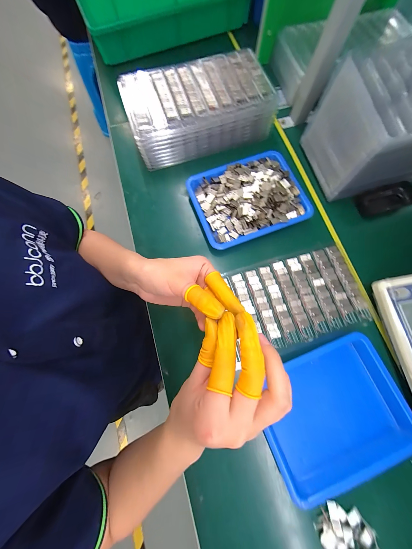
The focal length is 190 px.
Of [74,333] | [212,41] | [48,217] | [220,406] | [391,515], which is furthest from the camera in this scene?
[212,41]

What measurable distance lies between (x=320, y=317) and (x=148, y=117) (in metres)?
0.561

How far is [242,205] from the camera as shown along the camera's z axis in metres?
0.375

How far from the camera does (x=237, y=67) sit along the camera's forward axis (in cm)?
39.0

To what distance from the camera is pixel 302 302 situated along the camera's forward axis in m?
0.339

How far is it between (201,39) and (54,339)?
84.3 centimetres

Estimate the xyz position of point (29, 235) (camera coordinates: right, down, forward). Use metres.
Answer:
(-0.194, -0.043, 0.205)

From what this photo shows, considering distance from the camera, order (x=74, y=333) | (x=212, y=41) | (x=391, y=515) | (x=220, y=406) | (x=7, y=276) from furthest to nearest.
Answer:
(x=212, y=41), (x=391, y=515), (x=74, y=333), (x=7, y=276), (x=220, y=406)

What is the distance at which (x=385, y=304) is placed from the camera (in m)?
0.315

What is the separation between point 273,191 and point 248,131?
16.8 cm

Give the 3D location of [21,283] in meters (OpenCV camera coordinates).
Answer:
(-0.170, 0.008, 0.170)

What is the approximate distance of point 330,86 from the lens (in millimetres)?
332

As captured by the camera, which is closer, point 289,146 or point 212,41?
point 289,146

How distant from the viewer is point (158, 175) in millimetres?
434

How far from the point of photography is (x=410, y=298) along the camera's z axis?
297 millimetres

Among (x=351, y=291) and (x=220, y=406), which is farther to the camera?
(x=351, y=291)

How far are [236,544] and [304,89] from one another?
0.821 m

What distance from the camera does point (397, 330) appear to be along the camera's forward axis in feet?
0.999

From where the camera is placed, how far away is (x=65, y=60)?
169.4 centimetres

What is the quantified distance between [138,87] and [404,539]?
92.3cm

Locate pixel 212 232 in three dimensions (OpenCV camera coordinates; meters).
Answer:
(0.013, -0.086, 0.375)

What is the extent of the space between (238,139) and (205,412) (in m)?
0.507

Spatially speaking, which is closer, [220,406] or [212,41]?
[220,406]
